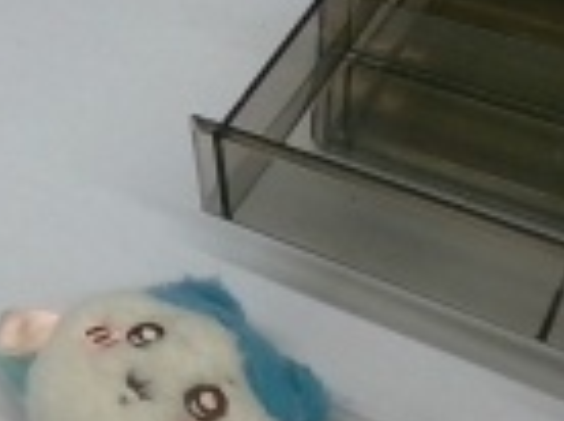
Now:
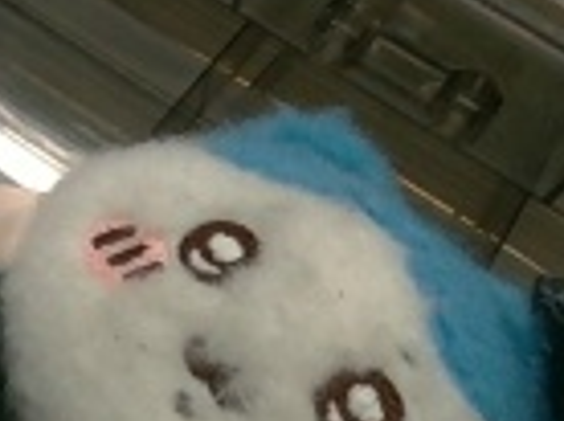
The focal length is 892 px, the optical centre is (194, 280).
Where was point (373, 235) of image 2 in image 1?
moved
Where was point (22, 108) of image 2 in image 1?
[409, 180]
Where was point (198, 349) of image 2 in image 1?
moved
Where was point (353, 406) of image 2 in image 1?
moved
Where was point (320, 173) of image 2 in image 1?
moved
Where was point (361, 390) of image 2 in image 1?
moved
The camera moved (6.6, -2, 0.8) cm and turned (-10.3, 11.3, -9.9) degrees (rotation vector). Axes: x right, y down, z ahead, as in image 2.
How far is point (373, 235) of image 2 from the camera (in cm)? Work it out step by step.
In image 1: it moved, so can't triangulate
Depth by eye ≈ 7.7 cm
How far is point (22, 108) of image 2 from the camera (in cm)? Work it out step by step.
In image 1: (409, 180)
Lens distortion: small
Corrected for the turn = (409, 180) rotated by (10.3, -11.3, 9.9) degrees = (261, 42)
Shift in x = 261 − 22 = 239 px
Pixels from centre = 261 − 194 = 67 px
Depth = (focal length × move right − pixels from centre × move ahead) ÷ shift = (892 × 6.6 − 67 × 0.8) ÷ 239 = (5887.2 − 53.6) ÷ 239 = 5833.6 ÷ 239 = 24.4 cm
